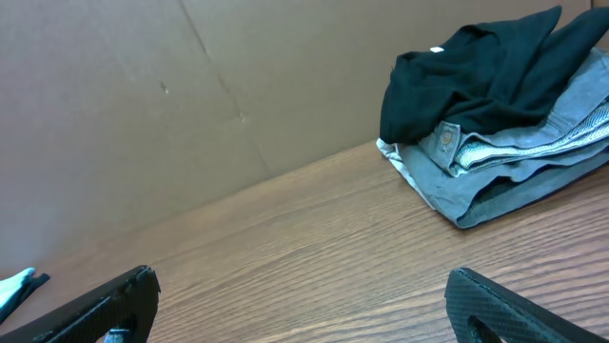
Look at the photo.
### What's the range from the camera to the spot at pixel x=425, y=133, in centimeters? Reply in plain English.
The distance between the lens and the spot at pixel x=425, y=133 is 37.7 centimeters.

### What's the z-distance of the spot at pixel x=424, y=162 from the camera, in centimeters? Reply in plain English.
The range from the camera to the spot at pixel x=424, y=162 is 38.5 centimeters.

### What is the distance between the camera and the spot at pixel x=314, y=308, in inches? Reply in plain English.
Seen from the camera, the spot at pixel x=314, y=308 lies at a depth of 12.6 inches.

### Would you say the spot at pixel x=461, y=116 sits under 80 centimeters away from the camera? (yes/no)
Yes.

